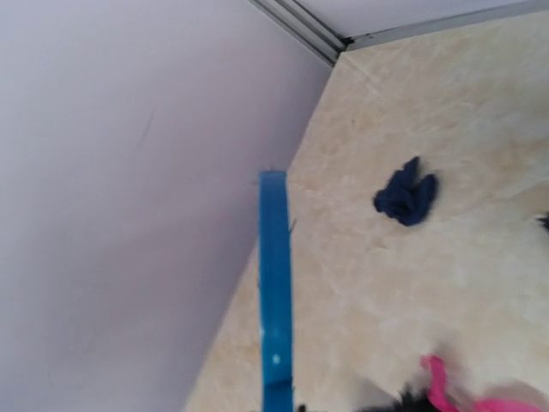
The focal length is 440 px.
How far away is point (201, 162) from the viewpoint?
1.875ft

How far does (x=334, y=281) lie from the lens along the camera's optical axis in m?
0.420

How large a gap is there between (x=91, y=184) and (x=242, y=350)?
0.262 metres

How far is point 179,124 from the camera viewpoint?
0.550m

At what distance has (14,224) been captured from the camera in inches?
17.78

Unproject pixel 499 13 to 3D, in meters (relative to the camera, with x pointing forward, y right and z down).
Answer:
(0.396, 0.235, -0.198)

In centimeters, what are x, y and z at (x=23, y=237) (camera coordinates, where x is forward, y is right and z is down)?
(45.9, -28.1, 3.5)

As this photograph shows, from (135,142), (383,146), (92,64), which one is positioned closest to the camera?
(383,146)

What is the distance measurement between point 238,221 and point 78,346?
26.9cm

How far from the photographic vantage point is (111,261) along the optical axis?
1.700 ft

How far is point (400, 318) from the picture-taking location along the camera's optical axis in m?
0.342

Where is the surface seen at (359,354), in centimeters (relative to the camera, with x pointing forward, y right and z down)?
(35.7, 7.6, 12.6)

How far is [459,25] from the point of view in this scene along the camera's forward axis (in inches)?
17.19

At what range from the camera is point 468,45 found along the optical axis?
0.409 m

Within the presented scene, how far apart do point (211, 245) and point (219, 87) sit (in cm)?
21.3

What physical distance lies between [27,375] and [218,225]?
1.026 feet

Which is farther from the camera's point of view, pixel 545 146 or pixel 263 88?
pixel 263 88

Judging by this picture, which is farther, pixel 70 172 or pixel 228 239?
pixel 228 239

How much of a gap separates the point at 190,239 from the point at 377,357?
12.31 inches

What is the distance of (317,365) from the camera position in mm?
389

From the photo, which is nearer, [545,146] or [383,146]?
[545,146]

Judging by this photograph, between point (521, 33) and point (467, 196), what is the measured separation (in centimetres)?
17.2

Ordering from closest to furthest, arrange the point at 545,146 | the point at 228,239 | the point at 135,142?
the point at 545,146 → the point at 135,142 → the point at 228,239
